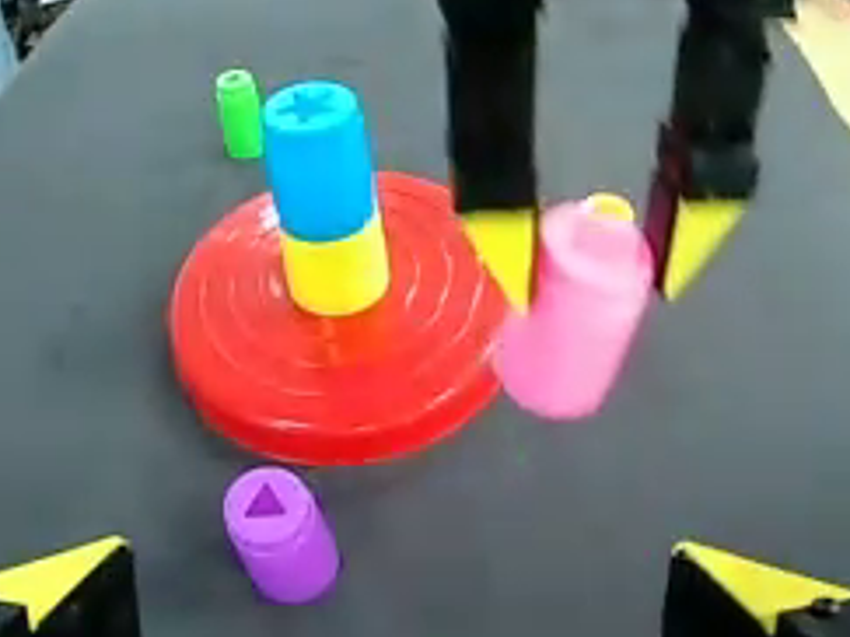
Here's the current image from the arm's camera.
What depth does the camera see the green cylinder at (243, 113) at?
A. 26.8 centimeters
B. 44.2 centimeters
B

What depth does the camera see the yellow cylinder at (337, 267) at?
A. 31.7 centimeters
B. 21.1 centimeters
A

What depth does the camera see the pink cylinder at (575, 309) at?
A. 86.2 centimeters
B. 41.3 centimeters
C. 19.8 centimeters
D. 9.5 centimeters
C

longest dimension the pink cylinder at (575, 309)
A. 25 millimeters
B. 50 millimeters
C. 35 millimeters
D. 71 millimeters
D

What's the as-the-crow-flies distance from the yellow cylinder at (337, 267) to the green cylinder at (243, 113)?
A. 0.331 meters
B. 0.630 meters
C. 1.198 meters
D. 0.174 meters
D

